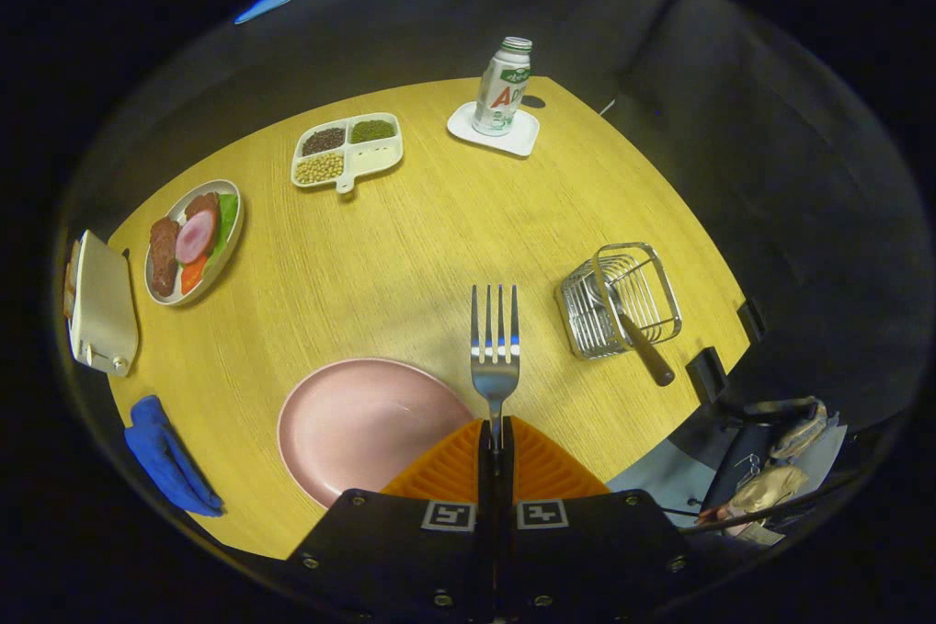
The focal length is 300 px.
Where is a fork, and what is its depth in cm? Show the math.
Location: (495, 369)
Edge pixels: (472, 379), (518, 379)
Size in pixels = 518 − 472 = 46 px
Physical size ≈ 2.3 cm
Distance = focal length × physical size ÷ size in pixels = 300 × 2.3 ÷ 46 = 15.0 cm
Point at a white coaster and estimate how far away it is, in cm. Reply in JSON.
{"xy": [515, 142], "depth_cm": 40.6}
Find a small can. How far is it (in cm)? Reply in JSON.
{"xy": [486, 115], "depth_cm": 35.5}
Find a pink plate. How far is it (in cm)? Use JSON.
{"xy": [371, 411], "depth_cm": 24.6}
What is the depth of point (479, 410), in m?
0.272
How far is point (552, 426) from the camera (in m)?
0.282
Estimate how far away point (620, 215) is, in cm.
40.2
